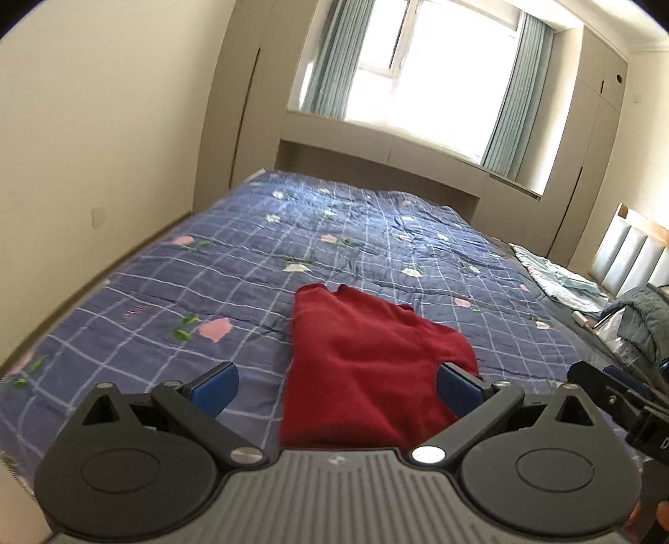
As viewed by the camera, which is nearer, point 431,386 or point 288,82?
point 431,386

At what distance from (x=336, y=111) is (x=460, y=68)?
1.104 m

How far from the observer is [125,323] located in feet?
1.083

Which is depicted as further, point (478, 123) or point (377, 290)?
point (478, 123)

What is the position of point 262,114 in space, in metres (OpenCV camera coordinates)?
(-0.463, -1.078, 1.653)

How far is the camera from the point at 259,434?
265mm

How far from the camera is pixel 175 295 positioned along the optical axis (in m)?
0.409

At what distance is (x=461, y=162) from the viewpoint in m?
1.747

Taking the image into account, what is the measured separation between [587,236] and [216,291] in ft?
8.332

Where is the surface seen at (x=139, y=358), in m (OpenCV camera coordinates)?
(-0.225, 0.077, 0.292)

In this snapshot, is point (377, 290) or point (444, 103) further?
point (444, 103)

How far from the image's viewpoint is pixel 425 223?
3.737 ft

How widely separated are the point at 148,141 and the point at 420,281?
56.25 inches

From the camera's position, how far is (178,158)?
5.055ft

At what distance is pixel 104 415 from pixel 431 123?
8.374 ft

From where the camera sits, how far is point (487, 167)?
2111mm

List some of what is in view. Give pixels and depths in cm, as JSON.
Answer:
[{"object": "blue checked quilt", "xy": [259, 268], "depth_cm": 54.1}, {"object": "red garment", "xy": [368, 360], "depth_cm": 34.9}]

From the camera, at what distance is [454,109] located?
79.44 inches
